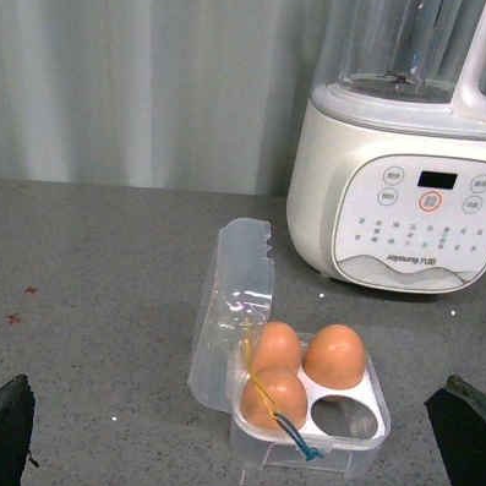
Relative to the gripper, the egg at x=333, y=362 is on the right.
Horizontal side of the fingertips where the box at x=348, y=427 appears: right
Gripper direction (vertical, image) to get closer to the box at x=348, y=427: down.
